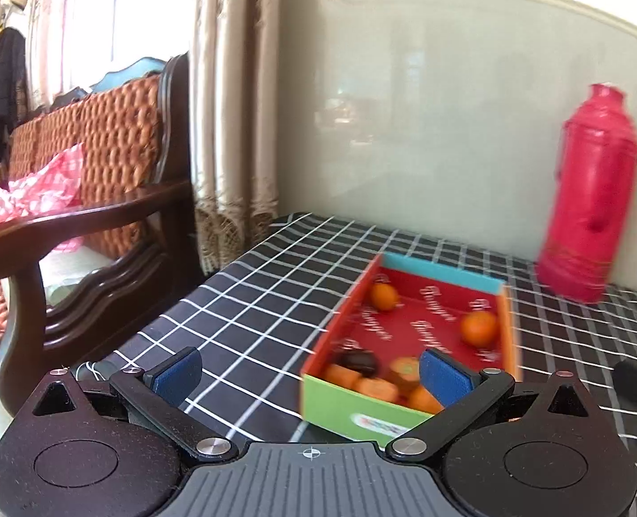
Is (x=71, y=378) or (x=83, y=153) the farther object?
(x=83, y=153)

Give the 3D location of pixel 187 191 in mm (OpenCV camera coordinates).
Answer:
(-296, -153, 707)

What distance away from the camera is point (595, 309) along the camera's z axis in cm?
40.0

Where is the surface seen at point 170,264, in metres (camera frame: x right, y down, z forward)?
(-0.350, 0.014, 0.738)

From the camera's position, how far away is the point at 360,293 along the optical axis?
35.5cm

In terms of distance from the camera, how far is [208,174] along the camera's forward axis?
2.075ft

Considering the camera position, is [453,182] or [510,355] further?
[453,182]

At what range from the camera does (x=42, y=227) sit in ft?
1.30

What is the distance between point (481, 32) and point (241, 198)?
58.5 centimetres

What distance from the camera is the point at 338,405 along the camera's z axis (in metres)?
0.22

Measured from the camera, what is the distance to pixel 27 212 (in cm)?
73.1

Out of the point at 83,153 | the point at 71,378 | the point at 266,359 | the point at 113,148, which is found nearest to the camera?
the point at 71,378

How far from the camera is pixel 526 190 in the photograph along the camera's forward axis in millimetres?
533

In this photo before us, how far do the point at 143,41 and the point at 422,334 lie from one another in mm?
1236

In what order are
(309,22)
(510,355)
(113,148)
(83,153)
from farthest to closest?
(83,153)
(113,148)
(309,22)
(510,355)

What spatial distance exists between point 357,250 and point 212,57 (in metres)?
0.47

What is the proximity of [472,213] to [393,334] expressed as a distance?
367mm

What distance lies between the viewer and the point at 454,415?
70 millimetres

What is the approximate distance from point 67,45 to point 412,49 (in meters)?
1.61

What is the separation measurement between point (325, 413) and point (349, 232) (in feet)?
1.41

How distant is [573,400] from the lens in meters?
0.07

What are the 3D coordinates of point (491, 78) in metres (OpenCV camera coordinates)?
(0.319, -0.335, 0.488)

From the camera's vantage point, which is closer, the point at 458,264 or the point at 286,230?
the point at 458,264
